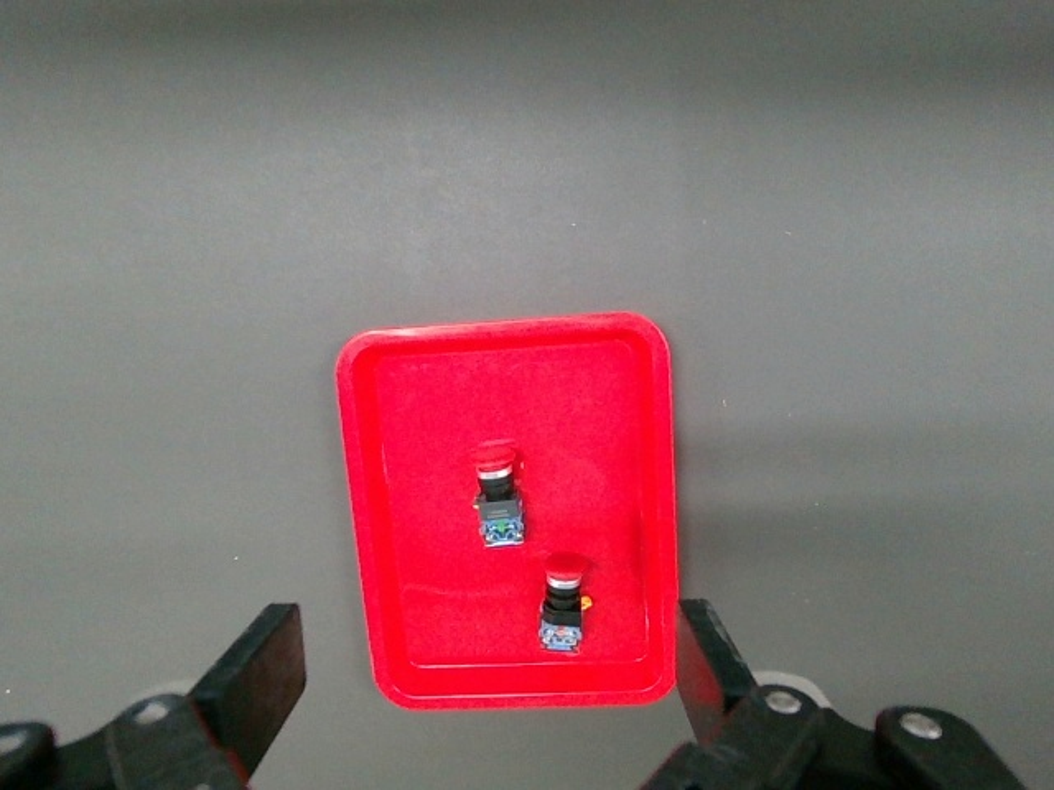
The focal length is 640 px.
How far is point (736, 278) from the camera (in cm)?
50.7
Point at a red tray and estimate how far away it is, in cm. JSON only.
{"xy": [572, 387], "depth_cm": 52.9}
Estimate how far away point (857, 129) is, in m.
0.48
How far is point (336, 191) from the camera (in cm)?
51.7
